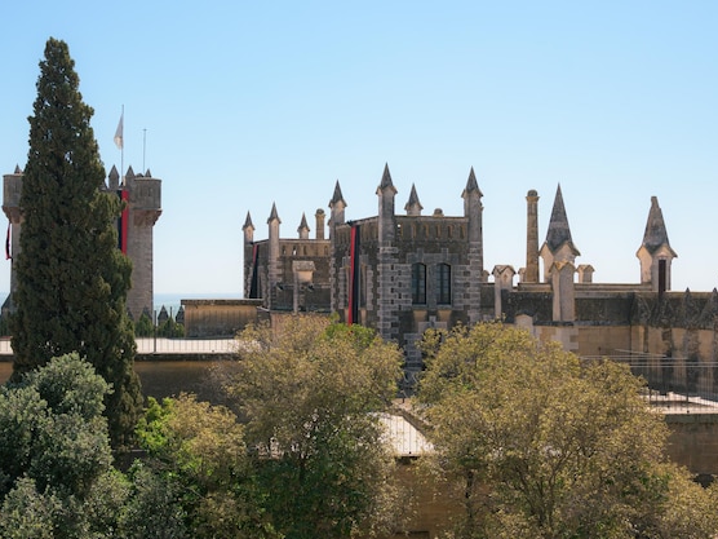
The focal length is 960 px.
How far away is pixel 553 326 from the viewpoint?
38741mm

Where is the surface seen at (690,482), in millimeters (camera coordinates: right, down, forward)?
(6770, 4355, 19609)

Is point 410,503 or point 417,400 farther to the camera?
point 417,400

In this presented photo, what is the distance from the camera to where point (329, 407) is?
20.4 meters

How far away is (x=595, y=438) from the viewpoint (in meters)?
18.0

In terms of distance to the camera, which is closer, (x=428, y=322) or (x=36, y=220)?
(x=36, y=220)

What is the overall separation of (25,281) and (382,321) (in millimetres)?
16952

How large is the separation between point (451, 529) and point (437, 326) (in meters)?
17.5

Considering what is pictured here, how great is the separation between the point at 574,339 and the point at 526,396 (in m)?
20.7

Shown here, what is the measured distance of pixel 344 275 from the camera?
42122 millimetres

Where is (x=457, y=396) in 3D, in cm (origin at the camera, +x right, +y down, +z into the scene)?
(219, 281, 2125)

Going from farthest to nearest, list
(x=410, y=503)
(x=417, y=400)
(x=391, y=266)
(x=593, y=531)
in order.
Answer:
(x=391, y=266)
(x=417, y=400)
(x=410, y=503)
(x=593, y=531)

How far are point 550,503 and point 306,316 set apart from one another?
70.0 feet

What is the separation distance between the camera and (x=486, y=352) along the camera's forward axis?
25.5 meters

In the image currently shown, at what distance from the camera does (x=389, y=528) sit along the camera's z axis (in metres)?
20.8

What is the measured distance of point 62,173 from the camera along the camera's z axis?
80.5 feet

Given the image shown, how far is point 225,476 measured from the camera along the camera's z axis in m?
20.0

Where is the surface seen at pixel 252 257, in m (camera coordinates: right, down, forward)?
(-6.07, -0.66, 54.49)

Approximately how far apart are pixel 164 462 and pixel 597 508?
381 inches

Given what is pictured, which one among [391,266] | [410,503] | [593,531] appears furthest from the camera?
[391,266]

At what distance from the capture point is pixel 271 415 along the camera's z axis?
20.3m

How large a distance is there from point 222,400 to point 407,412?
225 inches

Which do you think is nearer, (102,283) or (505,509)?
(505,509)
